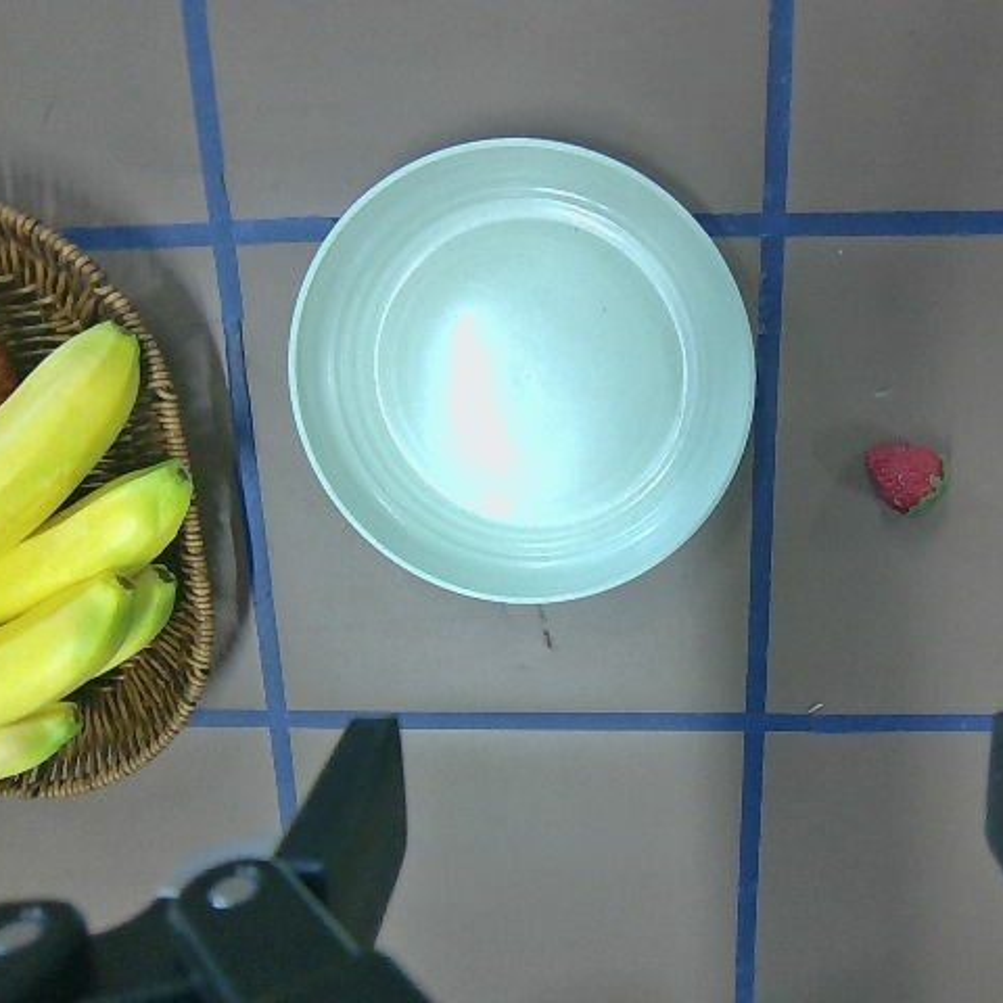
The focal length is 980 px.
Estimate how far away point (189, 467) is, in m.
0.42
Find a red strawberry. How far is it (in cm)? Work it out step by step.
Position in the image: (907, 475)
Edge pixels: (872, 478), (947, 478)
Size in the image = 947 − 872 = 75 px
True size ≈ 3.2 cm
Depth = focal length × true size / size in the image = 980 × 3.2 / 75 = 41.8 cm
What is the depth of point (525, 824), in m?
0.51
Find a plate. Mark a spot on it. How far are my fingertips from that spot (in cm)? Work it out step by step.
Where the fingertips would meet: pixel (694, 735), depth ≈ 15.9 cm
Plate: pixel (521, 366), depth ≈ 43.2 cm
Forward = object depth − fingertip depth = 43.2 − 15.9 = 27.3 cm
Right of the fingertips ≈ -5.7 cm
Down from the fingertips ≈ -9.7 cm
Total distance = √(forward² + right² + down²) = √(27.3² + (-5.7)² + (-9.7)²) = 29.5 cm
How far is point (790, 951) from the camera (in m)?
0.52
